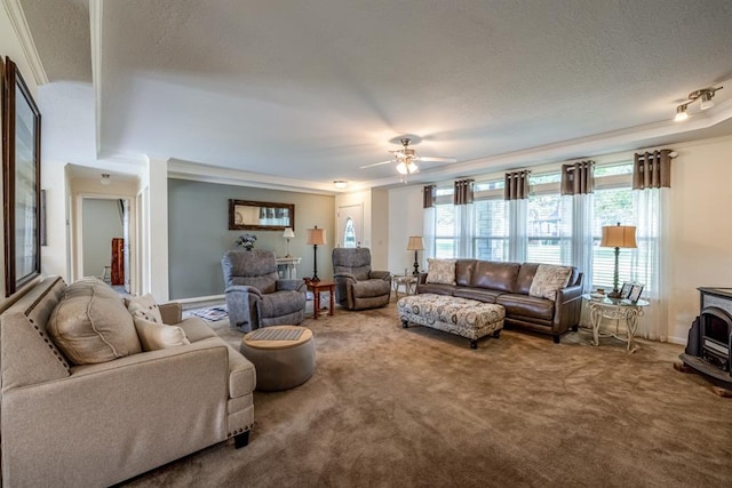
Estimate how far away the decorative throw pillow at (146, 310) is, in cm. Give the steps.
Endpoints: (126, 298), (162, 323)
Physical size ≈ 33.7 cm
Size in pixels = sqrt((162 - 126)^2 + (323 - 298)^2) = 44 px
Focal length ≈ 320 px
Distance from the camera = focal length * physical size / size in pixels = 320 * 33.7 / 44 = 245.1 cm
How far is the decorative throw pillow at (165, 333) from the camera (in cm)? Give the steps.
Endpoints: (138, 337), (187, 337)
Physical size ≈ 28.9 cm
Size in pixels = 187 - 138 = 49 px
Distance from the camera = focal length * physical size / size in pixels = 320 * 28.9 / 49 = 188.7 cm
